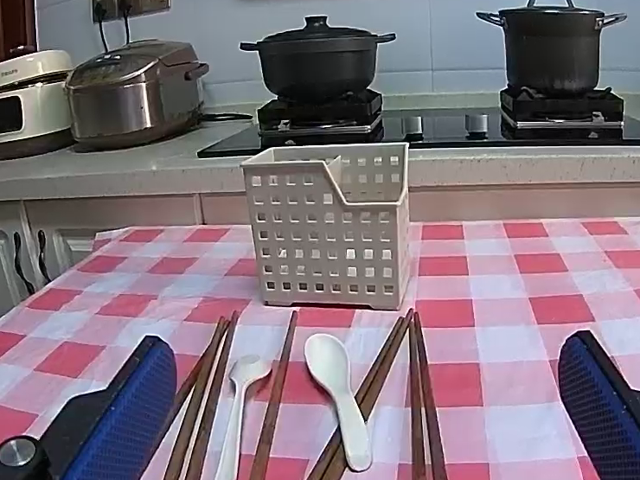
the white perforated utensil basket width across: 5.8 inches
estimated depth of the darker chopstick @ (x=280, y=372): 16.0 inches
farthest of the rice cooker @ (x=26, y=87) and the white perforated utensil basket: the rice cooker
